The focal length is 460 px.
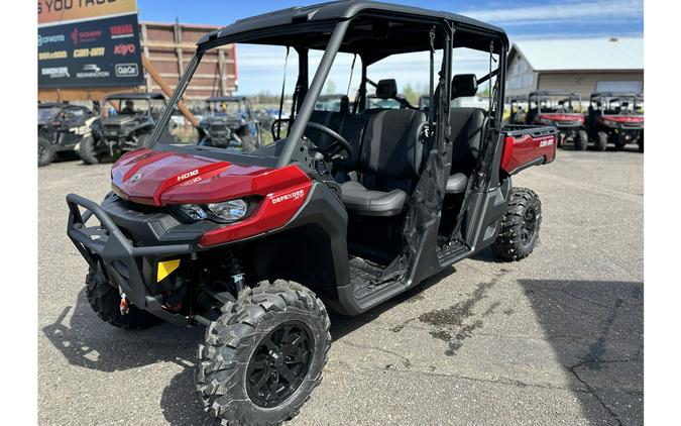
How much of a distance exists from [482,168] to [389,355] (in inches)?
71.5

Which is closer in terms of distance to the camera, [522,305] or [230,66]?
[522,305]

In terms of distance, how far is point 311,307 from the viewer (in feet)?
8.02

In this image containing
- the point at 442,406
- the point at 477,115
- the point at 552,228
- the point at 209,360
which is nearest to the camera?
the point at 209,360

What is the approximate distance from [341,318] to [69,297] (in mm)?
2339

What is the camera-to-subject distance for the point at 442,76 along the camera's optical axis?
10.6ft

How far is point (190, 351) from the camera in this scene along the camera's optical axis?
122 inches

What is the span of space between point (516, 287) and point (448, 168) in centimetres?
150

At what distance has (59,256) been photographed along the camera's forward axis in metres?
4.94

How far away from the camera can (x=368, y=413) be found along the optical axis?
98.1 inches

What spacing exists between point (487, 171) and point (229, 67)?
45.9 ft

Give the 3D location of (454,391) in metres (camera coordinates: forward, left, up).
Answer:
(2.68, -0.66, -1.03)

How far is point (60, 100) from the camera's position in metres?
16.7

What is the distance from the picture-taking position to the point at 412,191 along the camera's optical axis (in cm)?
375

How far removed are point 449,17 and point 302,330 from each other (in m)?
2.28

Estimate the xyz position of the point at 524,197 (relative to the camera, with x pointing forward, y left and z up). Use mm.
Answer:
(4676, -1848, 157)

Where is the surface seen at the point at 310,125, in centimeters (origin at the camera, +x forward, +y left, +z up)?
(274, 18, 51)

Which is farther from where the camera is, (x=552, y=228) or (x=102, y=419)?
(x=552, y=228)

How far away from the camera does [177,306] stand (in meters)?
2.61

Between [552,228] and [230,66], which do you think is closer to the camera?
[552,228]

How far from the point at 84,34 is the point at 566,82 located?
2658cm

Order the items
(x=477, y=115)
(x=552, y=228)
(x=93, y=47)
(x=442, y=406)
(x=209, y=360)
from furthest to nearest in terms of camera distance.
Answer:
1. (x=93, y=47)
2. (x=552, y=228)
3. (x=477, y=115)
4. (x=442, y=406)
5. (x=209, y=360)

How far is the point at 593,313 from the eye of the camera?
3.63 metres
